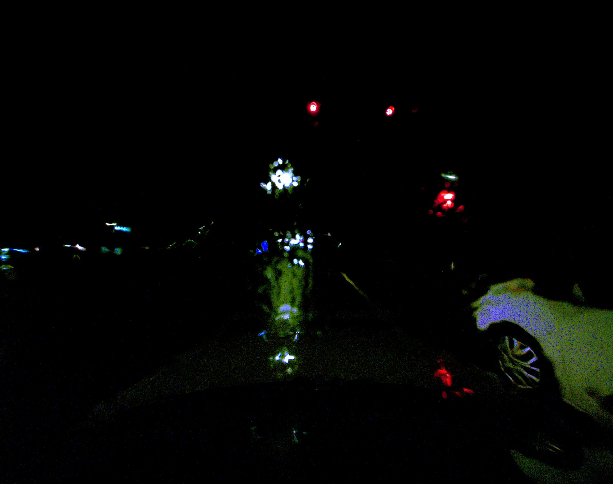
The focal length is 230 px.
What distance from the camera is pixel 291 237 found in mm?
28563

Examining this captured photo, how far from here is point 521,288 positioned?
2.26 m

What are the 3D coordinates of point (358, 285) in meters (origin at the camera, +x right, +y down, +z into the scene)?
(1.61, 1.51, 7.78)

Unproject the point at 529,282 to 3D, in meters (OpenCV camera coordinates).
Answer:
(2.09, 0.40, 2.18)

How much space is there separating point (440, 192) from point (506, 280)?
27.0ft

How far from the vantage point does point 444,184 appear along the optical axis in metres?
9.22

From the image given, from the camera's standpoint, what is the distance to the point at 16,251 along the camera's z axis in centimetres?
3251

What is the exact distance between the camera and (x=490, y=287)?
247 centimetres

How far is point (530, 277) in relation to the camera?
2.22 m

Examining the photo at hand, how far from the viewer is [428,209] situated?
18754 mm

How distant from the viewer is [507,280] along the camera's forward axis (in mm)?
2449

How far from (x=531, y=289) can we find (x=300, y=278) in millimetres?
7590

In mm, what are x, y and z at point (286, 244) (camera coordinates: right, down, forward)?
(-3076, 410, 28482)

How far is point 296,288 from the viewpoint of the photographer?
7.58 metres

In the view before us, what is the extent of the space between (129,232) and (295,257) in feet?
53.9
